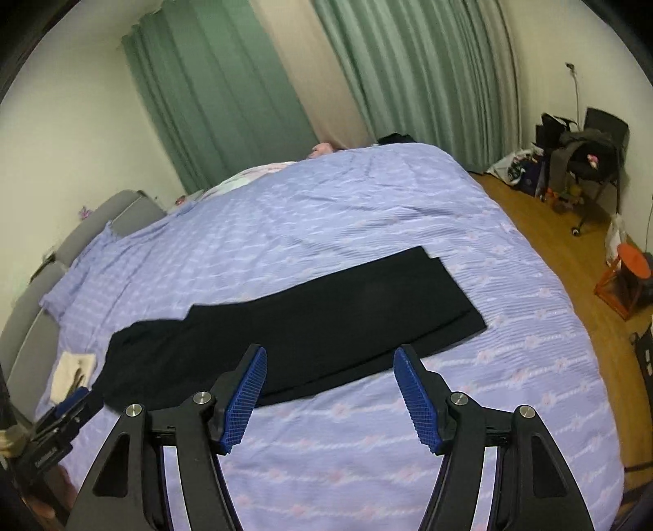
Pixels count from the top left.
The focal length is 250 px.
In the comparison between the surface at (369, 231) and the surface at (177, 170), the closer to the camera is the surface at (369, 231).
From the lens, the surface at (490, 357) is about 29.8 cm away.
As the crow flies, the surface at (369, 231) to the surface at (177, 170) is 241.9 cm.
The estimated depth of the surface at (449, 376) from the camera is 30.0 cm.
